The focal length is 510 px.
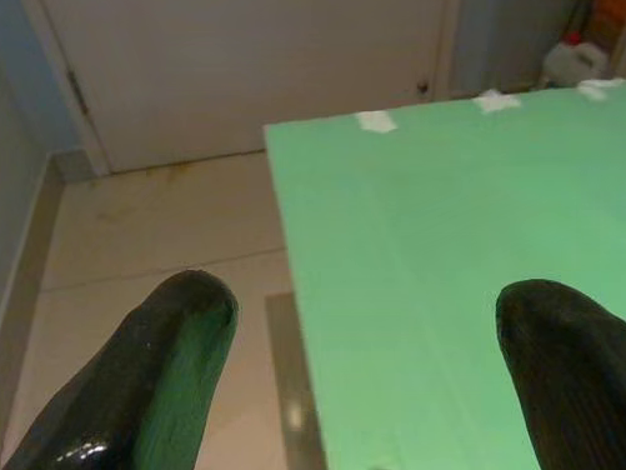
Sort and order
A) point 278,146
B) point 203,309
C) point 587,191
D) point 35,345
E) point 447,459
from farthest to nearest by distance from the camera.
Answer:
point 35,345, point 278,146, point 587,191, point 447,459, point 203,309

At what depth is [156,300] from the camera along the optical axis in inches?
3.30

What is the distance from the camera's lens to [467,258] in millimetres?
365

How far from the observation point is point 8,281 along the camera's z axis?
89.3 cm

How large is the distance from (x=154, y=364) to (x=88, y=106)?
113.6 centimetres

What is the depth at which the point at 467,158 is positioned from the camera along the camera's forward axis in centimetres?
45.5

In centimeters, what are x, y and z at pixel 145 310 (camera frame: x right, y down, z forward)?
(-2.6, 1.2, 8.0)

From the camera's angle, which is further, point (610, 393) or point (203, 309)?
point (203, 309)

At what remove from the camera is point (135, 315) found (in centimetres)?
7.9

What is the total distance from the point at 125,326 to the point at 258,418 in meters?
0.79

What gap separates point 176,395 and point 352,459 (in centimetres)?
21.8

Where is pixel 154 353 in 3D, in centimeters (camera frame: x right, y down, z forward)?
(-2.2, 1.6, 6.9)

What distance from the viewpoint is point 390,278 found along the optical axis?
14.04 inches

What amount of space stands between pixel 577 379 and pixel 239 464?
31.01 inches

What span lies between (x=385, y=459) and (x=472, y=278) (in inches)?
5.67

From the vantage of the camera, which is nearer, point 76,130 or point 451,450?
point 451,450

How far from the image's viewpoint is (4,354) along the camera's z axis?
0.84 m

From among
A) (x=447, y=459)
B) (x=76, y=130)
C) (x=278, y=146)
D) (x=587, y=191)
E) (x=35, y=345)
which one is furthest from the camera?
(x=76, y=130)

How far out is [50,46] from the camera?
0.98 meters

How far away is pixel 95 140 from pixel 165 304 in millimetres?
1151

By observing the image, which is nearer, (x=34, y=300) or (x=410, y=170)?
(x=410, y=170)

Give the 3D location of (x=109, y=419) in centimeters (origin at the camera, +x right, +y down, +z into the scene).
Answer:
(-2.4, 2.2, 5.9)

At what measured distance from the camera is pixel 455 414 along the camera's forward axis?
27.9 centimetres
